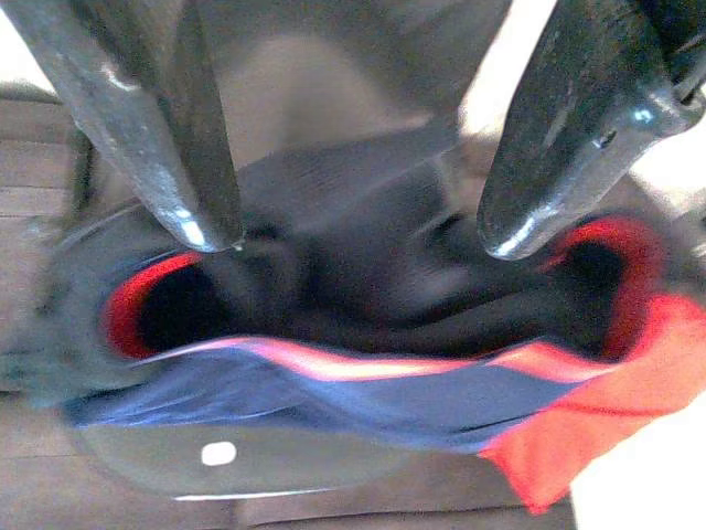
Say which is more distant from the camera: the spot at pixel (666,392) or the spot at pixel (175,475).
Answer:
the spot at pixel (666,392)
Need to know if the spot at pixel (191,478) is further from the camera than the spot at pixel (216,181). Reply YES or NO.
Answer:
YES
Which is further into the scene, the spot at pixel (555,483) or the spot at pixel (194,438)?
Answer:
the spot at pixel (555,483)
